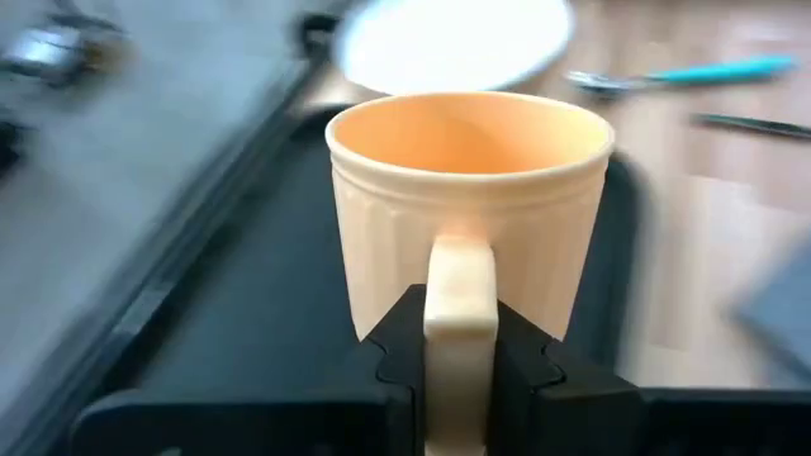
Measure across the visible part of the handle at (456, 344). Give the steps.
True size ≈ 1.3 cm
Edges: (425, 344), (494, 344)
Apparent size = 494 - 425 = 69 px
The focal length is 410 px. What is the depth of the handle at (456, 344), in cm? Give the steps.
Distance = focal length * true size / apparent size = 410 * 1.3 / 69 = 7.7 cm
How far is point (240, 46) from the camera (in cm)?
232.3
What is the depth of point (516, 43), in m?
0.471
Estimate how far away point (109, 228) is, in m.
1.715
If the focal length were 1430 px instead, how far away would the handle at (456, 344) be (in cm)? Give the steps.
Distance = focal length * true size / apparent size = 1430 * 1.3 / 69 = 26.9 cm
